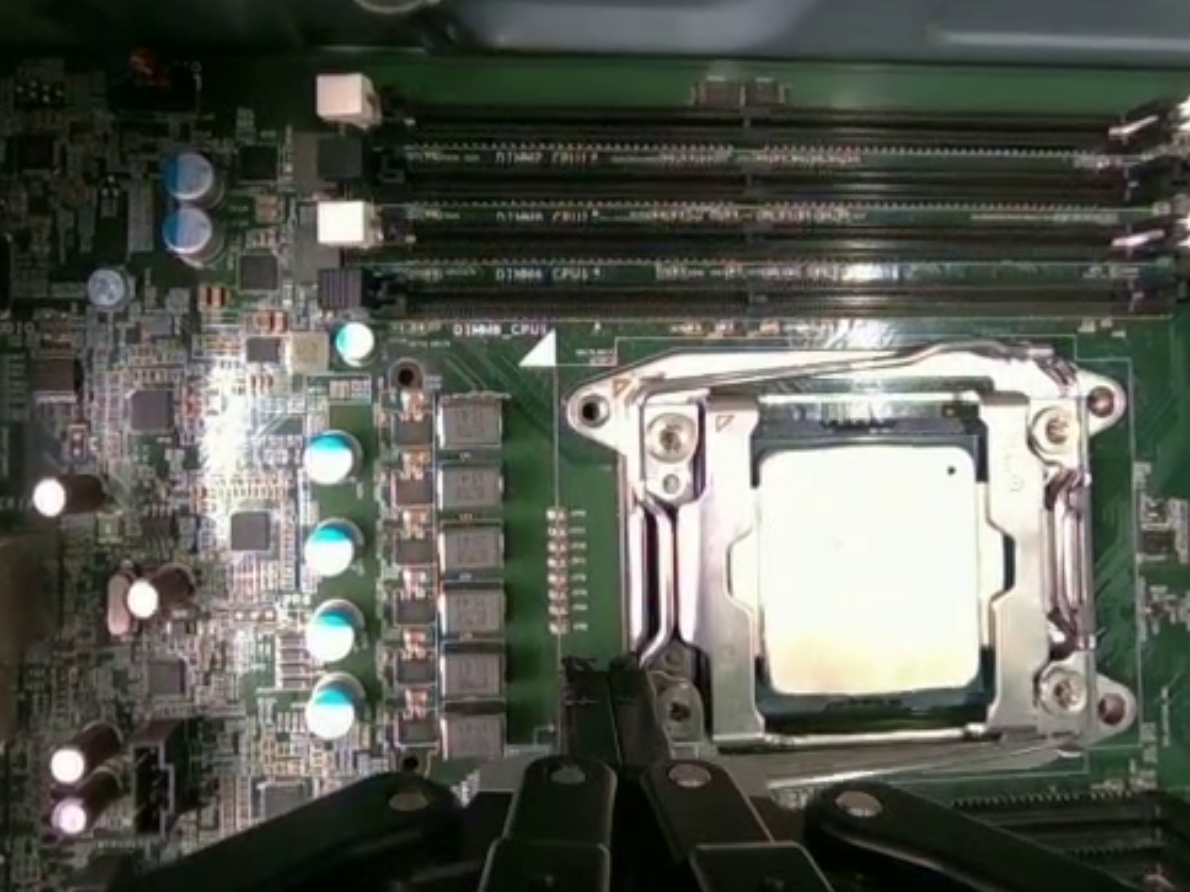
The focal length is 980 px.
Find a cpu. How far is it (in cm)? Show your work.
Pixel: (864, 563)
Edges: (858, 443), (858, 696)
Apparent size = 696 - 443 = 253 px
Physical size ≈ 4.4 cm
Distance from the camera = focal length * physical size / apparent size = 980 * 4.4 / 253 = 17.0 cm
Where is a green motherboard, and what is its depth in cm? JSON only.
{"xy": [215, 404], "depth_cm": 16.8}
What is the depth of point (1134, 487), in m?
0.18
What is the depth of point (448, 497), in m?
0.16
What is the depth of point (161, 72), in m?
0.16
